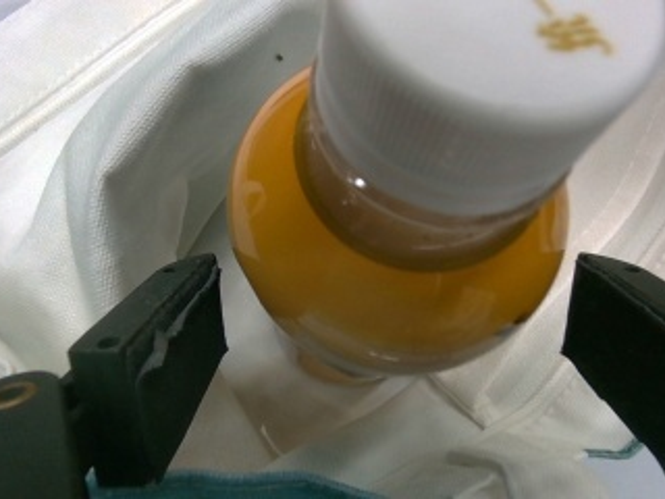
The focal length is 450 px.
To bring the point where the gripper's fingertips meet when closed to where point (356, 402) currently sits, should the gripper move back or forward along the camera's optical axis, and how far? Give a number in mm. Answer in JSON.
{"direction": "forward", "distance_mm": 62}

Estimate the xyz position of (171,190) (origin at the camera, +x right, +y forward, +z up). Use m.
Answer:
(-0.056, 0.159, 0.021)

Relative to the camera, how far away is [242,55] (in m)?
0.12

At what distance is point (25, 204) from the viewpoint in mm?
155

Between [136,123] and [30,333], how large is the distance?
6.0 centimetres

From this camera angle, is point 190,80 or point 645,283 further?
point 190,80

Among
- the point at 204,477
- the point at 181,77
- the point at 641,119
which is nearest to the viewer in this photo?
the point at 204,477

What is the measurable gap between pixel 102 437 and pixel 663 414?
8.6cm

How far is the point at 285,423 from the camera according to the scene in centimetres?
17.0

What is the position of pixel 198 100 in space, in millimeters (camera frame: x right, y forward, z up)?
(-36, 122, 40)

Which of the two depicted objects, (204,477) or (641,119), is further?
(641,119)

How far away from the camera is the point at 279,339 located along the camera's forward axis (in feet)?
0.59

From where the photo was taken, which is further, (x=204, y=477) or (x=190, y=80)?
(x=190, y=80)

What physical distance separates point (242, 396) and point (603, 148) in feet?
0.55

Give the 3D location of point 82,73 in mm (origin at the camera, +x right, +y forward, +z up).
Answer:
(-93, 171, 66)

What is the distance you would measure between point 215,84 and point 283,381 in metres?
0.11

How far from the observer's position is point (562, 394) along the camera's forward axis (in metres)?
0.15

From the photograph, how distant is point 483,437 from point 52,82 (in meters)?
0.20

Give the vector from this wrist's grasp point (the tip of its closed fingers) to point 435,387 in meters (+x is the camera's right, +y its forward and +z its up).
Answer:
(0.025, 0.058, -0.045)

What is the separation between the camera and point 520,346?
15.9 centimetres

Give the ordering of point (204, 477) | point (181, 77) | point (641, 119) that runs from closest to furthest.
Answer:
point (204, 477)
point (181, 77)
point (641, 119)

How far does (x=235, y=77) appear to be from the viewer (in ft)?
0.42

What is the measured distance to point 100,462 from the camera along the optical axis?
66 millimetres

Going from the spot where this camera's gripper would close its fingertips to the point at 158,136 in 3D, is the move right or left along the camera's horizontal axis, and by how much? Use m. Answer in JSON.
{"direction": "left", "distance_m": 0.058}

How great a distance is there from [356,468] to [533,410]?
0.07 m

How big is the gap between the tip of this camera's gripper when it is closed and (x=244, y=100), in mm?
75

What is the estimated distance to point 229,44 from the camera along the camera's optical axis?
0.12 metres
